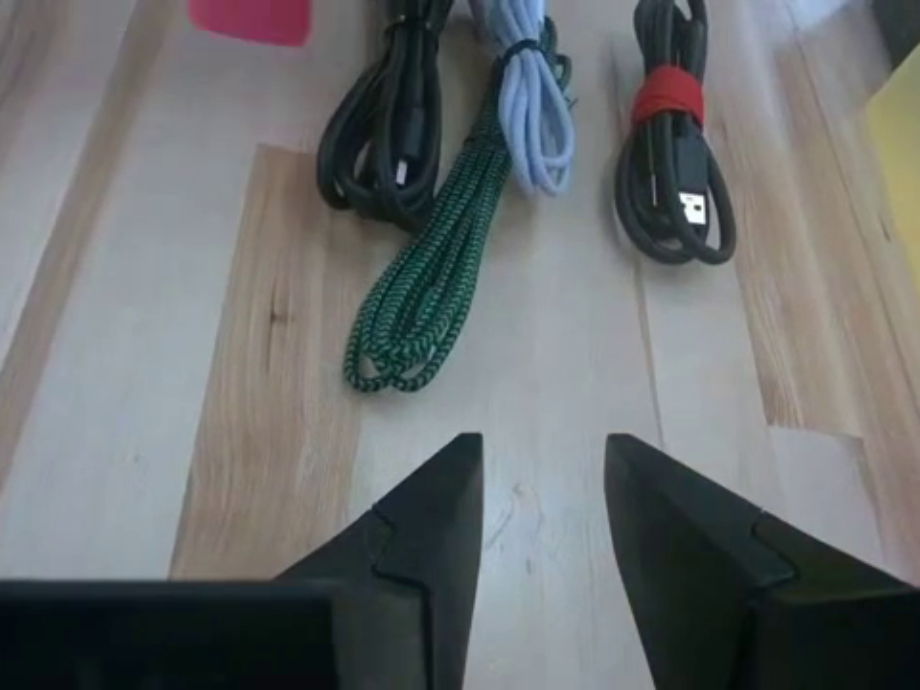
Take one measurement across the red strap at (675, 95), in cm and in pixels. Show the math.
Physical size ~ 2.4 cm
Edge pixels: (637, 95), (702, 95)
Size in the image = 702 - 637 = 65 px
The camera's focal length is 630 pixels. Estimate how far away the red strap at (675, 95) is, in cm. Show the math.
Depth = focal length * physical size / size in the image = 630 * 2.4 / 65 = 23.3 cm
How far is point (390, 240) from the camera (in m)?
0.194
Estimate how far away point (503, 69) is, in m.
0.215
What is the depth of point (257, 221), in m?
0.181
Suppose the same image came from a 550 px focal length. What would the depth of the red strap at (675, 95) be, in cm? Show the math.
Depth = focal length * physical size / size in the image = 550 * 2.4 / 65 = 20.3 cm
